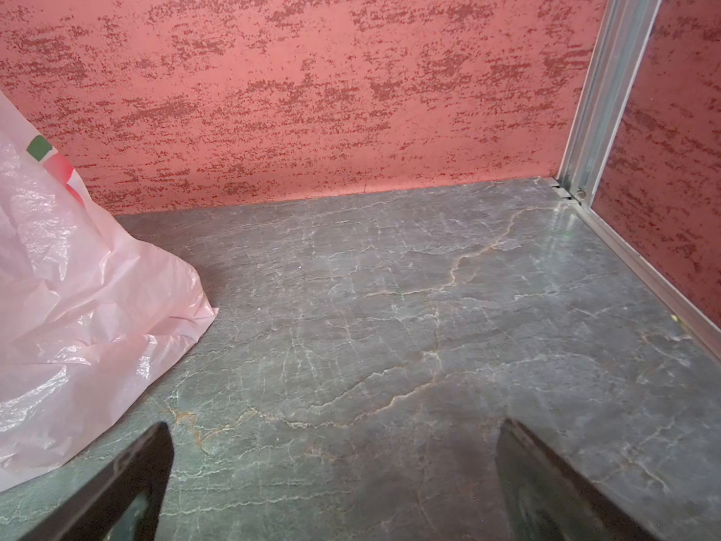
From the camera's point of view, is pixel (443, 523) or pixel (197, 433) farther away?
pixel (197, 433)

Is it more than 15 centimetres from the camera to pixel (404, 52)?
yep

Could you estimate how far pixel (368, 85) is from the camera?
39.2 centimetres

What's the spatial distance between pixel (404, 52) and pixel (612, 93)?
23.3 centimetres

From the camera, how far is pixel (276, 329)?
27.8 centimetres

